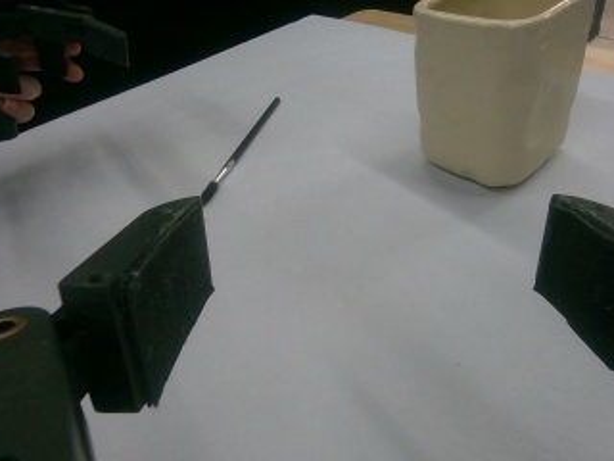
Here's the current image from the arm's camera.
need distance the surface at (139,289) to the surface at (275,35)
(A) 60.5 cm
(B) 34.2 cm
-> A
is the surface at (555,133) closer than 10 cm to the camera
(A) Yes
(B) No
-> B
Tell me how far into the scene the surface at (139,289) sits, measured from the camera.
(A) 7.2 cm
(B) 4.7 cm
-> A
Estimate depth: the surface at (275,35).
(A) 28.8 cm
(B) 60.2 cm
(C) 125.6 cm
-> B
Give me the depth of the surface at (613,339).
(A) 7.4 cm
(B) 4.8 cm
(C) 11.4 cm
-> A
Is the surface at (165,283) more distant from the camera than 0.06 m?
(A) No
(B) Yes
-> B
